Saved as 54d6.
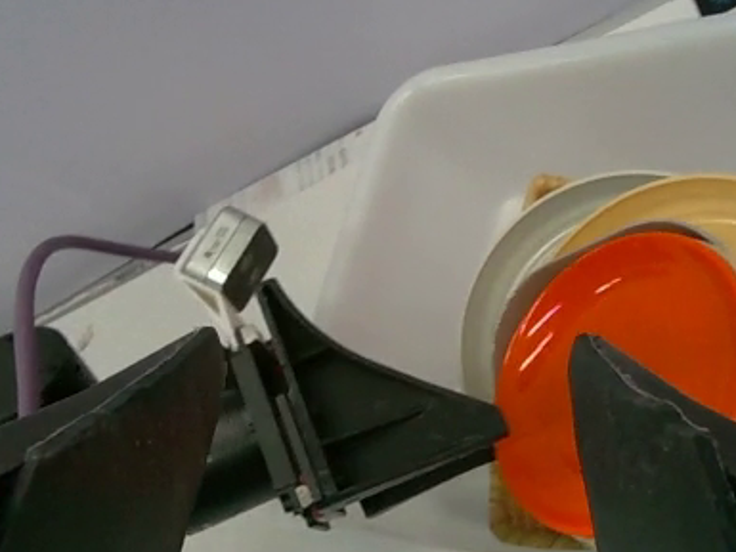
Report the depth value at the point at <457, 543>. That's 438 mm.
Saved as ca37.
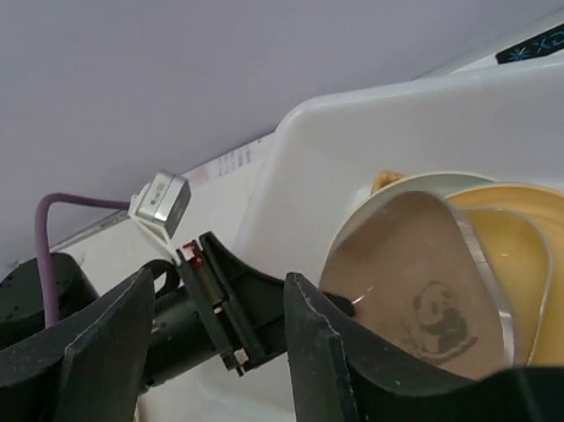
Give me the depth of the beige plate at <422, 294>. 324 mm or so.
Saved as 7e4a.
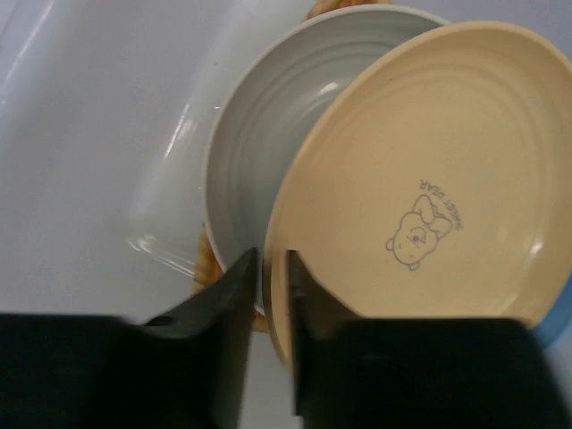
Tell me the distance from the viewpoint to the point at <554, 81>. I'd estimate 151 mm.
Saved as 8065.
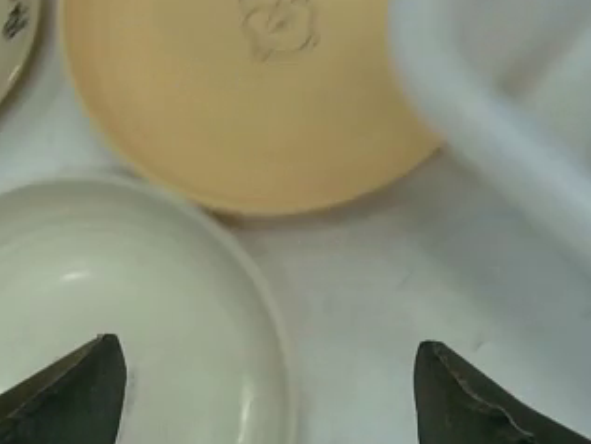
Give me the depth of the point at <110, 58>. Its depth is about 342 mm.
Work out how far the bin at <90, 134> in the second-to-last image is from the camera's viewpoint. Roughly 247 mm.
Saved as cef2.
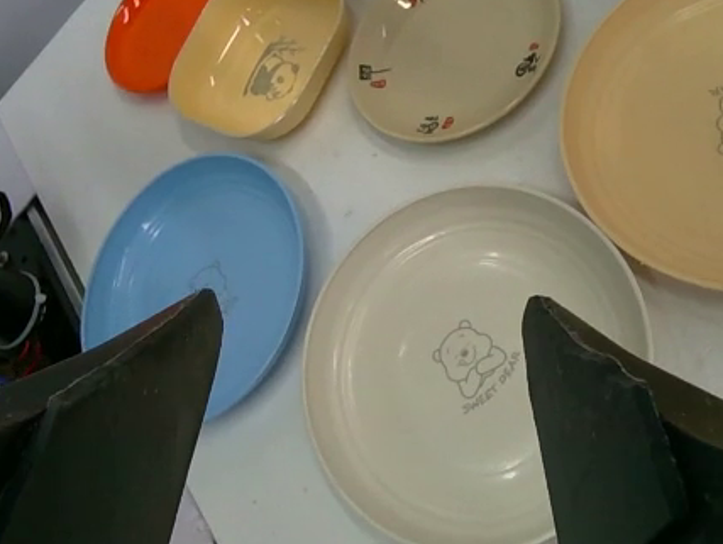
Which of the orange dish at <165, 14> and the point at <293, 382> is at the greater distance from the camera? Probably the orange dish at <165, 14>.
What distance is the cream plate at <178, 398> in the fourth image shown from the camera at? Somewhere near 315 mm.
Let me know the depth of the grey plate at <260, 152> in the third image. About 202 mm.
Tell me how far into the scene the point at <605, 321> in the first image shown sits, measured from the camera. Roughly 379 mm.
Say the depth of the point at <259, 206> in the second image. 464 mm or so.
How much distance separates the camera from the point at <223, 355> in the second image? It's about 303 mm away.
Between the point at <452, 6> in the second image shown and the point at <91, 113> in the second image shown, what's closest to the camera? The point at <452, 6> in the second image shown is closer.
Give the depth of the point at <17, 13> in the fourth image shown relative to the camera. Looks like 362 mm.
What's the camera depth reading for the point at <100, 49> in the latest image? I'd estimate 659 mm.
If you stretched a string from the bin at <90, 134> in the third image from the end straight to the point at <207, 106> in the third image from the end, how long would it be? It comes to 86 mm.
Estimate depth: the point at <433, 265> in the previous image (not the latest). Approximately 311 mm.
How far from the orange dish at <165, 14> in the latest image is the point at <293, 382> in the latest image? Straight line: 384 mm.
